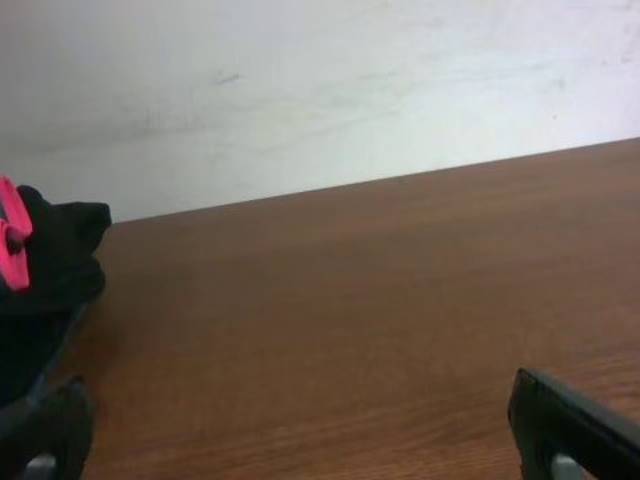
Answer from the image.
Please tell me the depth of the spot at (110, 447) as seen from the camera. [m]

0.29 m.

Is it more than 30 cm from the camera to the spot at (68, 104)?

Yes.

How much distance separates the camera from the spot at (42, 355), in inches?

12 in.

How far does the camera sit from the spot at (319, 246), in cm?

49 cm.

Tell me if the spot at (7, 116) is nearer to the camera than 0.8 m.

Yes.

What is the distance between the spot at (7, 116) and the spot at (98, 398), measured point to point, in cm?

41 cm.

